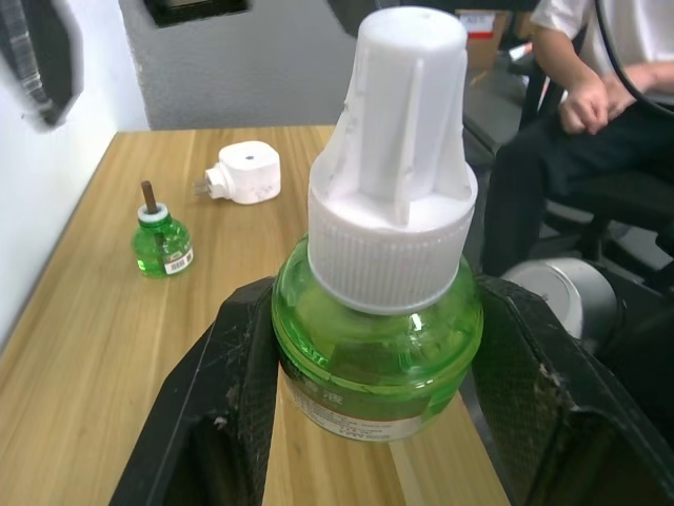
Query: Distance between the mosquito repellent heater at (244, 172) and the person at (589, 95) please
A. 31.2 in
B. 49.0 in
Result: A
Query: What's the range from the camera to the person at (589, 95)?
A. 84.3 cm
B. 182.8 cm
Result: A
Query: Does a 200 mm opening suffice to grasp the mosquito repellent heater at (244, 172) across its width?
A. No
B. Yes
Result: B
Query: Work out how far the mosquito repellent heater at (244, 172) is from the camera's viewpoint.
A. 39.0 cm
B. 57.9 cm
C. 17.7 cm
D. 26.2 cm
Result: A
